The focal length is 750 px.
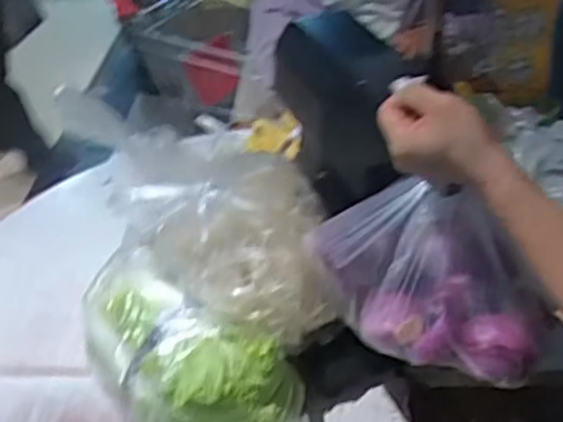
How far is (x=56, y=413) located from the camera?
0.842m

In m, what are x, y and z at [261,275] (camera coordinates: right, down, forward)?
(-0.020, 0.066, 0.765)

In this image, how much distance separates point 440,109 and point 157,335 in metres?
0.391

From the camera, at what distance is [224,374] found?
753 millimetres

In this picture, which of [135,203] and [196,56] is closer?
[135,203]

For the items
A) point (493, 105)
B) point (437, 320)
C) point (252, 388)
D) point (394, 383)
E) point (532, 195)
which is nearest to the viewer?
point (532, 195)

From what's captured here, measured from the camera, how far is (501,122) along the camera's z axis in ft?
3.612

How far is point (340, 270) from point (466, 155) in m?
0.186

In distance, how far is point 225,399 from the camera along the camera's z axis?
2.448 feet

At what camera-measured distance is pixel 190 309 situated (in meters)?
0.803

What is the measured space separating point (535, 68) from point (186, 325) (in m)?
1.971

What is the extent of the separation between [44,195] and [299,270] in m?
0.632

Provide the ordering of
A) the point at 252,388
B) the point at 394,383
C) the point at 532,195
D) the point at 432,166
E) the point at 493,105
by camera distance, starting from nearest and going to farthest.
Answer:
the point at 532,195 → the point at 432,166 → the point at 252,388 → the point at 394,383 → the point at 493,105

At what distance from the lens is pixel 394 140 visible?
0.599 metres

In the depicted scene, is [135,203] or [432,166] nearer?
[432,166]

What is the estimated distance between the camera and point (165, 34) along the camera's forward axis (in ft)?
5.870

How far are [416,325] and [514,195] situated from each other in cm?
17.7

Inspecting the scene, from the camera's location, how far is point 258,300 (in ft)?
2.547

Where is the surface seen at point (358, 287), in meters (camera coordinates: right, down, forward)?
(0.071, 0.071, 0.703)

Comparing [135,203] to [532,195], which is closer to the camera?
[532,195]

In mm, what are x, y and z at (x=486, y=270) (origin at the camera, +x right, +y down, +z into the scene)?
(195, 57, 719)

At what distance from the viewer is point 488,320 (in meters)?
0.694

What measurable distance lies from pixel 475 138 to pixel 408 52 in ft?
2.318
